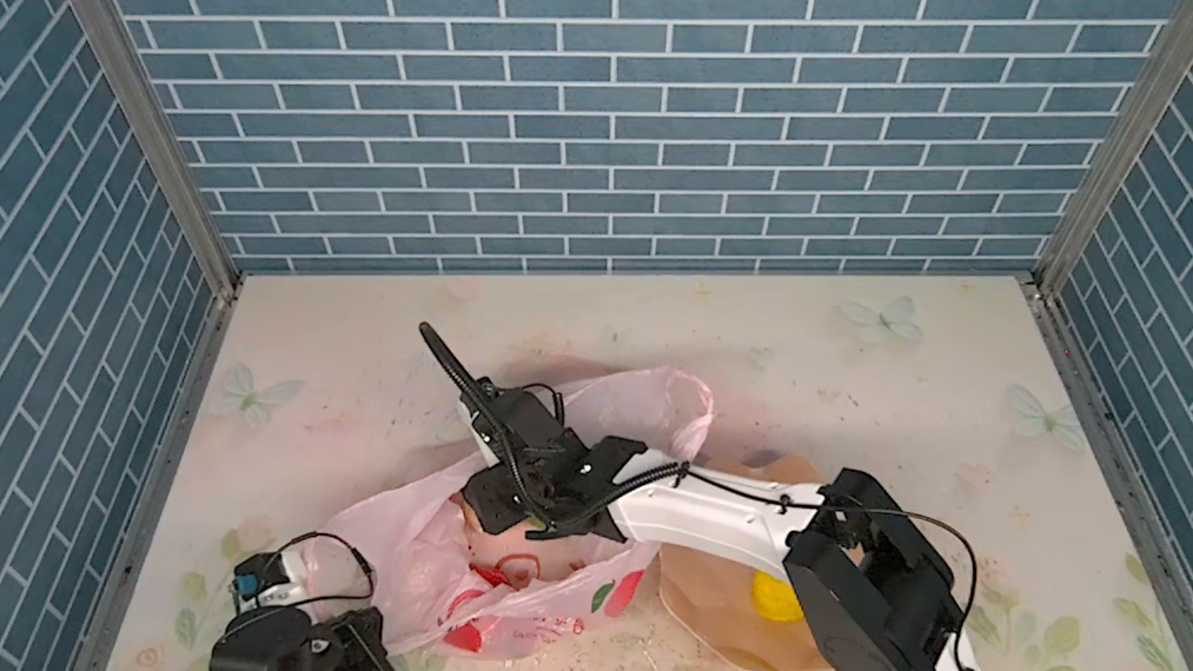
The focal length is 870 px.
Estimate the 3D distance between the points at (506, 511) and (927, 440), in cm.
53.8
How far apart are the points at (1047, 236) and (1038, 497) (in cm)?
41.4
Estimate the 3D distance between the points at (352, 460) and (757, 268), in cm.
63.1
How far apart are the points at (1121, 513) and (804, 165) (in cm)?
56.5
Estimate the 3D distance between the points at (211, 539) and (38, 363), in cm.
25.7
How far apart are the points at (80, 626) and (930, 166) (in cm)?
114.6
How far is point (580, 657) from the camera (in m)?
0.886
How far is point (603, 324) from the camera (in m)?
1.179
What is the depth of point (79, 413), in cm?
93.0
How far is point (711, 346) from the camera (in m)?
1.161
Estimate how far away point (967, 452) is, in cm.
105.0
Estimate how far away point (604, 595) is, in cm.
78.6
